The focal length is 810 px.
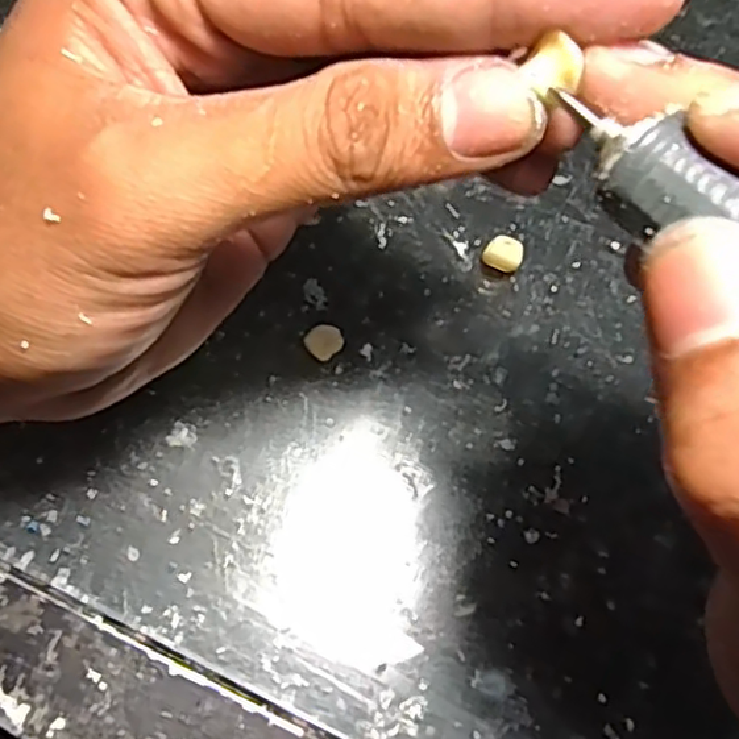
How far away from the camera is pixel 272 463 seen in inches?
8.88

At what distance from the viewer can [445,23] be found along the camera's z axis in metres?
0.124

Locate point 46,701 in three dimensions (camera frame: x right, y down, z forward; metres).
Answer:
(-0.082, 0.084, 0.199)

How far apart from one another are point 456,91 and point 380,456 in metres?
0.123

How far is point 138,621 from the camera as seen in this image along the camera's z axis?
0.683ft

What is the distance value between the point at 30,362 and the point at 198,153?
0.159 ft

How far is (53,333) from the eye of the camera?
0.135m

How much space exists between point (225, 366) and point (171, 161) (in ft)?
0.379

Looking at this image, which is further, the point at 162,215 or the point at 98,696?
the point at 98,696

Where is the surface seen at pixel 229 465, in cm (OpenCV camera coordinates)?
(-4.0, 2.7, 22.3)

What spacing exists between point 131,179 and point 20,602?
0.135 metres

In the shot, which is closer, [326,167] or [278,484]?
[326,167]

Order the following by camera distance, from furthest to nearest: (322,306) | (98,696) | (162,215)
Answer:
(322,306)
(98,696)
(162,215)

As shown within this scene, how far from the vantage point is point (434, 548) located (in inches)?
8.79

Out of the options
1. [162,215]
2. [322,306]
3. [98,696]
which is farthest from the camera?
[322,306]

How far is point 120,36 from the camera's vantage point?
0.439 ft

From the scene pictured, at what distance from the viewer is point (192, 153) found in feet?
0.404

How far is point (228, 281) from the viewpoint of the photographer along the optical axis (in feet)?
0.602

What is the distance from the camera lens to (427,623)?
0.216 metres

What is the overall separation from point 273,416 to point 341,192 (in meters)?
0.109

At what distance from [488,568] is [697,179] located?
0.138 meters

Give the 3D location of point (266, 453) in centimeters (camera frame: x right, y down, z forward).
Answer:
(-3.0, 2.4, 22.6)

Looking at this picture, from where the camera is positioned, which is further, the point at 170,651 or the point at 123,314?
the point at 170,651
